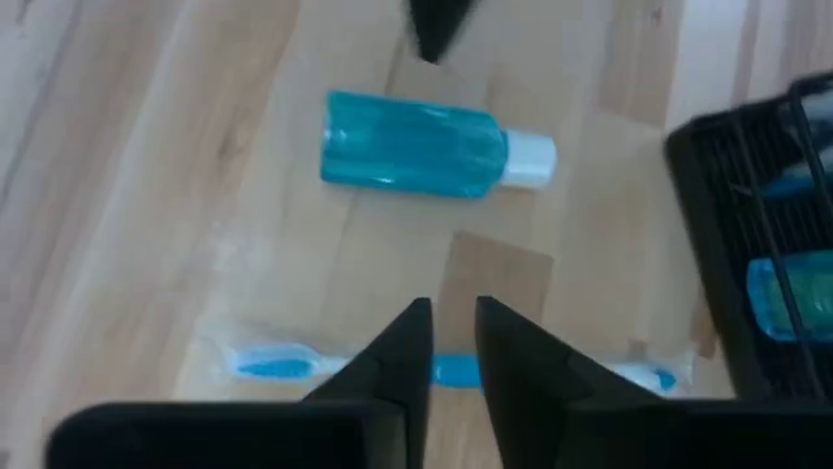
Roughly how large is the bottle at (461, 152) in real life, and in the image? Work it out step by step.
Real size ~ 9.0 cm
Edges: (324, 135), (555, 164)
Apparent size = sqrt((555 - 324)**2 + (164 - 135)**2) = 233 px
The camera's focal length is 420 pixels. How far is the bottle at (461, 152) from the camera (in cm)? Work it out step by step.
Distance = focal length * real size / apparent size = 420 * 9.0 / 233 = 16.2 cm
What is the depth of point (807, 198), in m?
0.174
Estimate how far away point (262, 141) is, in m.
0.168
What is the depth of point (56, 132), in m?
0.155
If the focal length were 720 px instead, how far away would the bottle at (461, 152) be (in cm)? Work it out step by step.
Distance = focal length * real size / apparent size = 720 * 9.0 / 233 = 27.8 cm
